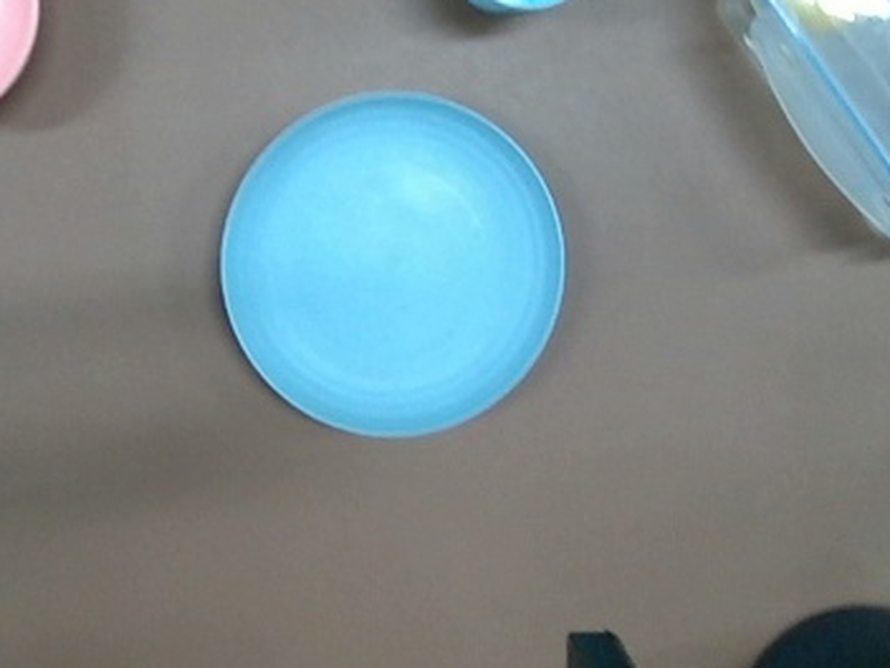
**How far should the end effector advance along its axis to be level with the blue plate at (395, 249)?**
0.430 m

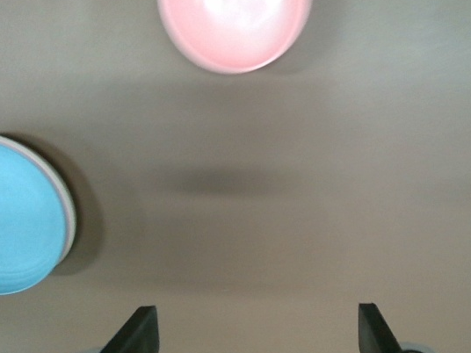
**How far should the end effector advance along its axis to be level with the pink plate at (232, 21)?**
0.217 m

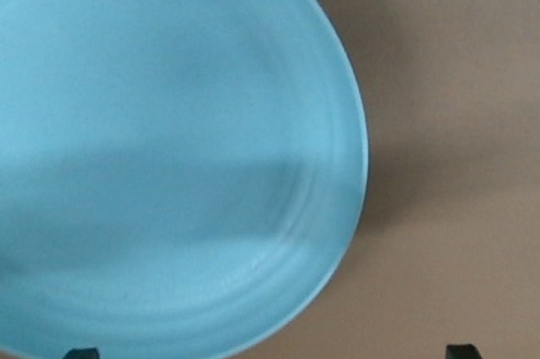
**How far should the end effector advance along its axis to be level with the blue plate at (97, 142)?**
0.074 m

